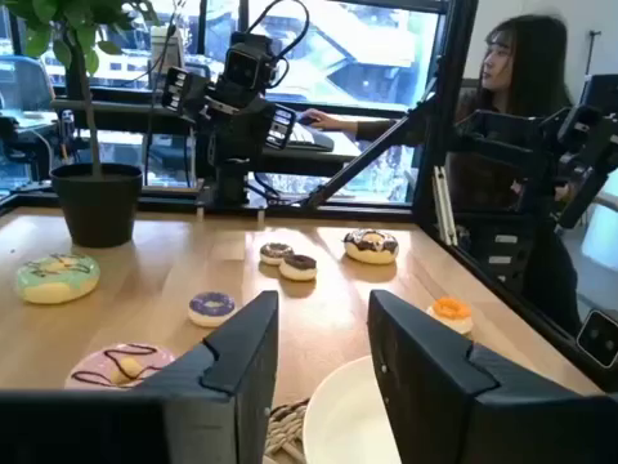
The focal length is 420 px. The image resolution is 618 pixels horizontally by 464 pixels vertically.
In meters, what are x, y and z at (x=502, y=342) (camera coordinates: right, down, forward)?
(0.201, 0.115, 0.440)

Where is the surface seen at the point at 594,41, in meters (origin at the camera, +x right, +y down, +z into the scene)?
(1.302, -0.868, 1.963)

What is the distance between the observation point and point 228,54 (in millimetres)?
560

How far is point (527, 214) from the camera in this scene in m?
0.833

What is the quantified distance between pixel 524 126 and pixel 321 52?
7.920ft

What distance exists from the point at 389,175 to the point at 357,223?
0.445 ft

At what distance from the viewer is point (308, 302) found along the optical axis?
489mm

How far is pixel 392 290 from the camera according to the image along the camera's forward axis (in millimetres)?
538

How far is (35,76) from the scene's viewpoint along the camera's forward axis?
281.7 centimetres

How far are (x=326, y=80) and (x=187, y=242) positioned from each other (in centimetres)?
269.6

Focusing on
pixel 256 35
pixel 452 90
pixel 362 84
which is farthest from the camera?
pixel 362 84

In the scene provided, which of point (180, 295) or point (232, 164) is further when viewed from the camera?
point (232, 164)

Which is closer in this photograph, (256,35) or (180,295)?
(180,295)

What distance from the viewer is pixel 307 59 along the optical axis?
116.64 inches

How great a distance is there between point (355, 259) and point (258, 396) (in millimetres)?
554

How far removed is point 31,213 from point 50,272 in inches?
12.66

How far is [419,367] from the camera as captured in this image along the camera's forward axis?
0.083m

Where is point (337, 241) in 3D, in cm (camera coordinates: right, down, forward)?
(4.7, 1.6, 69.2)

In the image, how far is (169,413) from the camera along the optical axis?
3.5 cm

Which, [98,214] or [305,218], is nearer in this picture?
[98,214]

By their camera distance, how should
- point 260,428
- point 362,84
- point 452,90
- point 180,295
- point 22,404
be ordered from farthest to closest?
1. point 362,84
2. point 452,90
3. point 180,295
4. point 260,428
5. point 22,404

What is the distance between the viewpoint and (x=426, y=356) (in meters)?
0.078

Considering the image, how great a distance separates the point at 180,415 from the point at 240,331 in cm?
3.9
